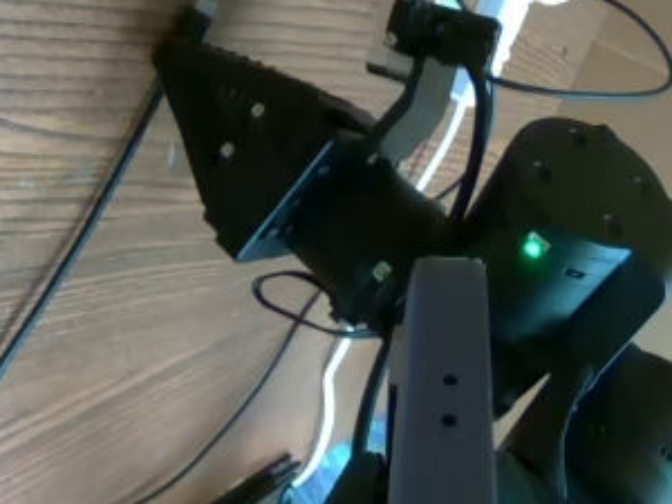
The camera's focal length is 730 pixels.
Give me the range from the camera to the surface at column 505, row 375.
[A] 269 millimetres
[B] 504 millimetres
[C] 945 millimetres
A
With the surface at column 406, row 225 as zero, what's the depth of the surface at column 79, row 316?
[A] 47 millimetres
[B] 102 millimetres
B
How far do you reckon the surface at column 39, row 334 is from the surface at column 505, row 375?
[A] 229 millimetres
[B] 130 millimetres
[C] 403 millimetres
A
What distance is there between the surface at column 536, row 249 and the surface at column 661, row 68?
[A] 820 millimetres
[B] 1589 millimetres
A
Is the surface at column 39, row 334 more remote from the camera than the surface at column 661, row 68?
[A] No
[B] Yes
A
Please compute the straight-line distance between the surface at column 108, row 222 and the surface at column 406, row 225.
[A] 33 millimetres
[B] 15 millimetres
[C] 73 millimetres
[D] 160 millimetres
D
